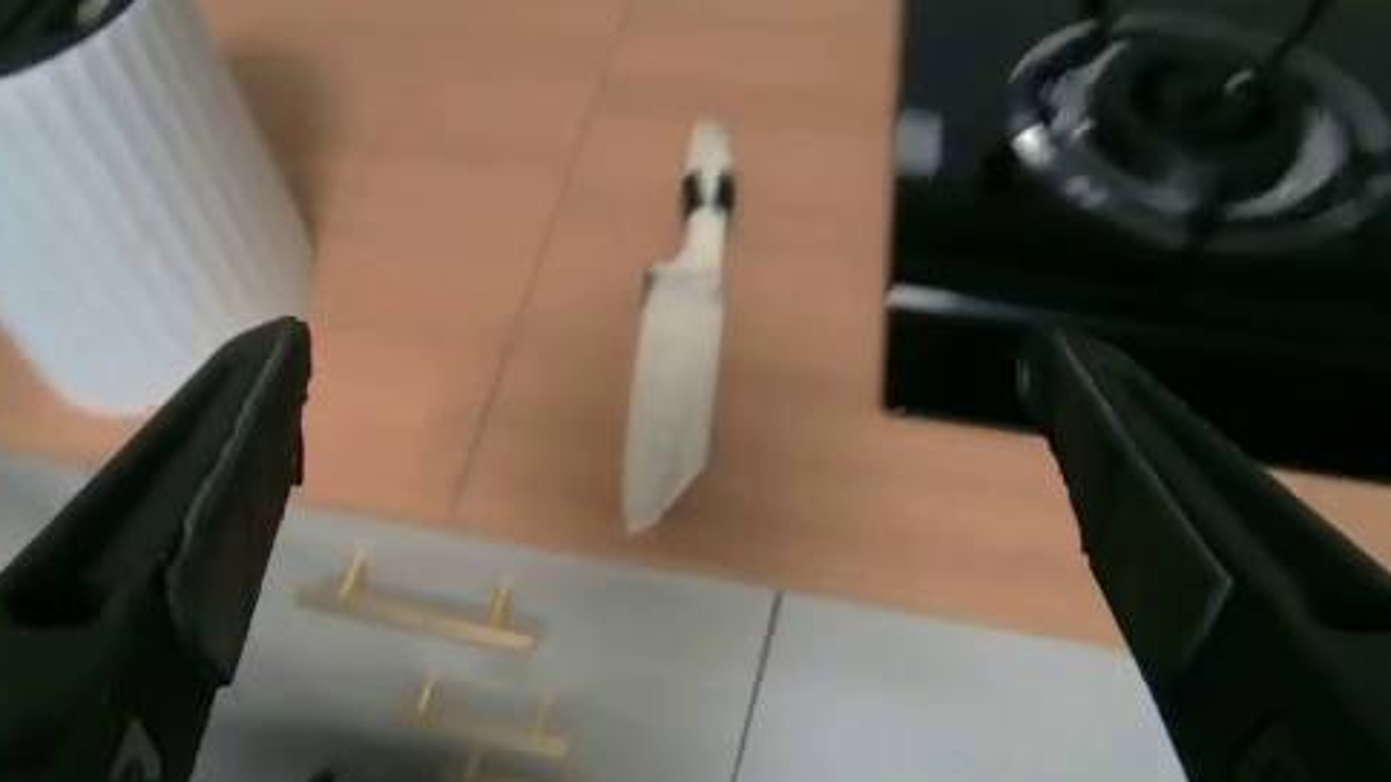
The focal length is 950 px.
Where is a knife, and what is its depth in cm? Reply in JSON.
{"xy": [668, 415], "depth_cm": 45.3}
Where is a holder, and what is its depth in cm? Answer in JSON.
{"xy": [50, 142], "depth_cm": 36.4}
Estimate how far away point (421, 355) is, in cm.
49.6
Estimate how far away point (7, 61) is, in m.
0.351
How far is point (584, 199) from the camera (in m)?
0.554
